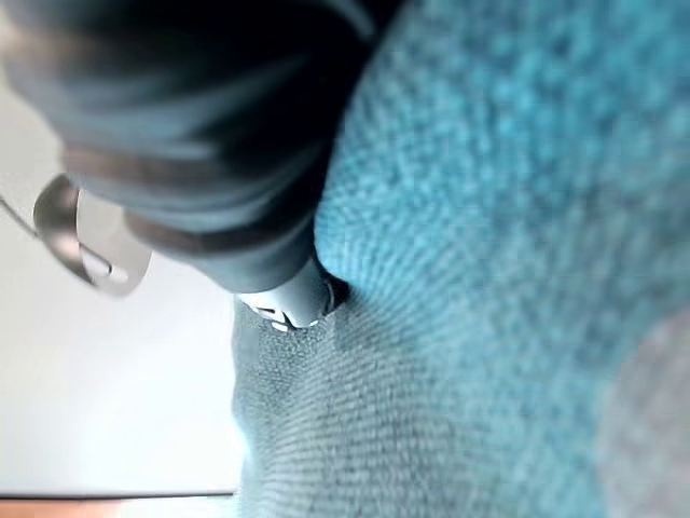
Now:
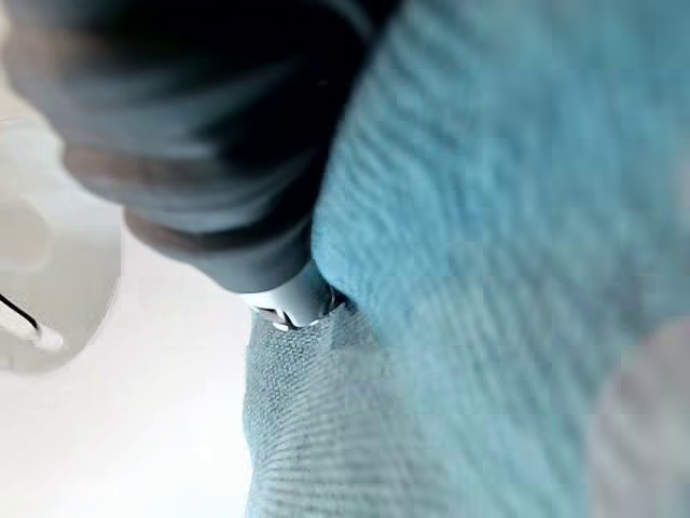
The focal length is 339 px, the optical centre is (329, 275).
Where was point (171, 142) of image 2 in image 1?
on the gripper
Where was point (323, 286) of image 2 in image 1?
on the gripper
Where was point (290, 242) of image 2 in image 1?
on the gripper
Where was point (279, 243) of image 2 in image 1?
on the gripper
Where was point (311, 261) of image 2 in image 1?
on the gripper
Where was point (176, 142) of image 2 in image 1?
on the gripper
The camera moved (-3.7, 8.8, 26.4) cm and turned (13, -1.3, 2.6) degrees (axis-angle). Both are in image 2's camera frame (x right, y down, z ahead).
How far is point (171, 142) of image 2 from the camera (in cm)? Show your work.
In image 1: it moves with the camera, so can't triangulate
Depth by eye ≈ 6.5 cm
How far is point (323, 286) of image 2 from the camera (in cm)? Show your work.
In image 1: it moves with the camera, so can't triangulate
Depth by eye ≈ 10.1 cm
